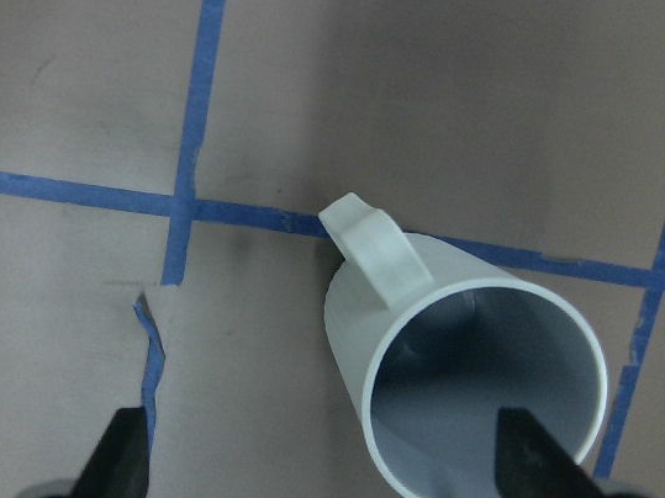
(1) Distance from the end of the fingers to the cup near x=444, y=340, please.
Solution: It's 13.5 cm.
